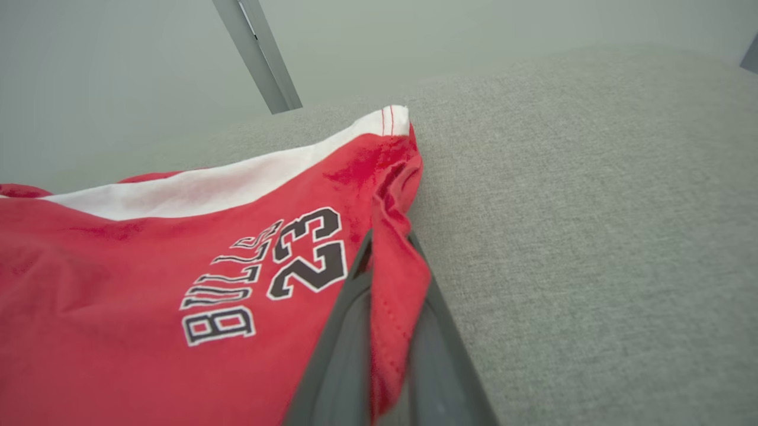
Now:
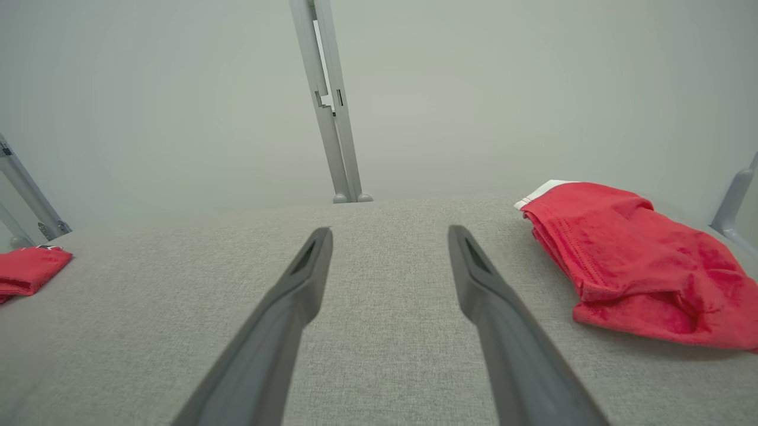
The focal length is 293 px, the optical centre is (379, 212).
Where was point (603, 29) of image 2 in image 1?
out of view
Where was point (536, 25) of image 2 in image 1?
out of view
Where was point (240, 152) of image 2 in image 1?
[139, 80]
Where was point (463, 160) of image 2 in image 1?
[422, 43]
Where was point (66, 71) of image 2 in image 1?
out of view
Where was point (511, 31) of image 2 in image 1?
out of view
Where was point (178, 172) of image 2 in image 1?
[77, 120]
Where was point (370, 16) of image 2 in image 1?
out of view
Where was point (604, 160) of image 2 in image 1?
[602, 17]
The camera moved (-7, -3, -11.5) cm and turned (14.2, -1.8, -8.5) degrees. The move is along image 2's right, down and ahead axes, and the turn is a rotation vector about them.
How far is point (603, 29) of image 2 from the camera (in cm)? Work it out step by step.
Same point in image 1: out of view, so can't triangulate
Estimated depth: about 52.9 cm
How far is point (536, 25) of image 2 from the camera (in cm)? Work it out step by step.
Same point in image 1: out of view, so can't triangulate
Estimated depth: about 54.0 cm
